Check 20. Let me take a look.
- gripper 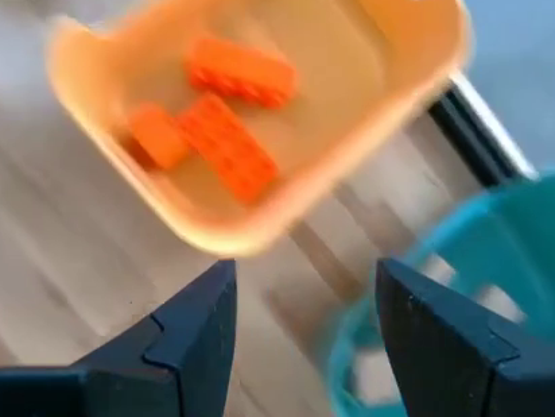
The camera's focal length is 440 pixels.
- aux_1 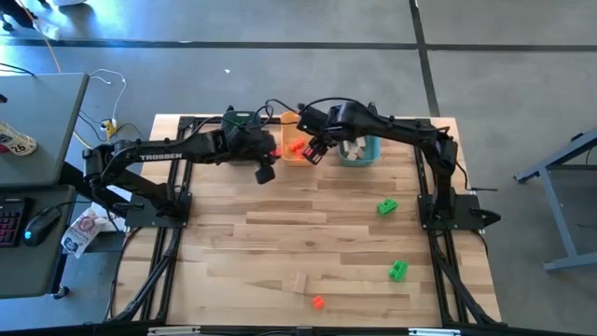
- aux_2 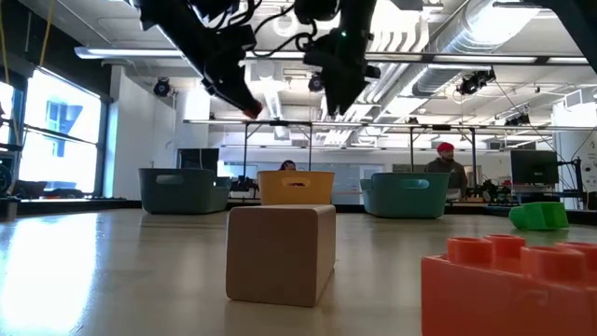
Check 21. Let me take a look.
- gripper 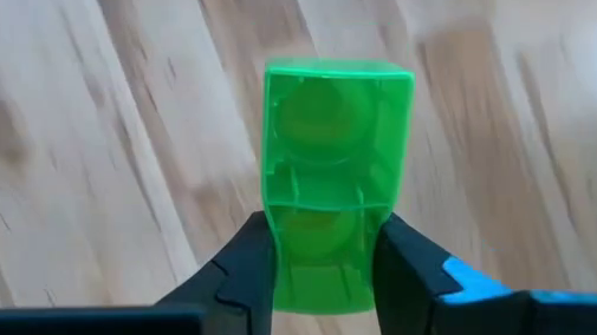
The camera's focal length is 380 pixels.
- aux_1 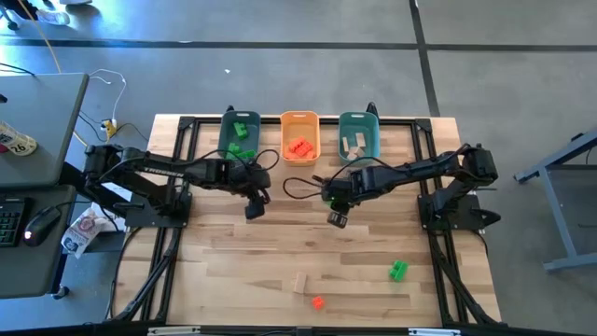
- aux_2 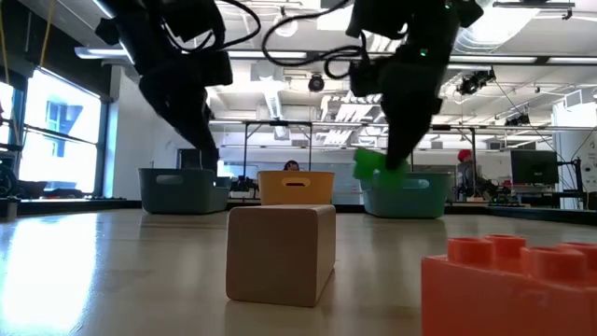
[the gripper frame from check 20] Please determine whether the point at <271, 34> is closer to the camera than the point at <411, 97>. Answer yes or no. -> no
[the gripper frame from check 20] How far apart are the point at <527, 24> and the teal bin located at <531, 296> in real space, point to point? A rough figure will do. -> 1.18 meters
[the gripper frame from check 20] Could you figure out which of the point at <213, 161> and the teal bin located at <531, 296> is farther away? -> the teal bin located at <531, 296>
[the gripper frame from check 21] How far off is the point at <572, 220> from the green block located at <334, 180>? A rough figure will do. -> 0.16 meters
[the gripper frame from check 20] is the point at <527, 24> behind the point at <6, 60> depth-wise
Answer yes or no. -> yes
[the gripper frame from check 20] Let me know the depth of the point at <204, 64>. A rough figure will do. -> 0.26 meters
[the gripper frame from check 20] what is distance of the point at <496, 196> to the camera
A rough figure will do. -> 0.31 meters
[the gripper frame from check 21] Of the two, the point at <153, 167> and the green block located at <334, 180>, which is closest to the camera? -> the green block located at <334, 180>
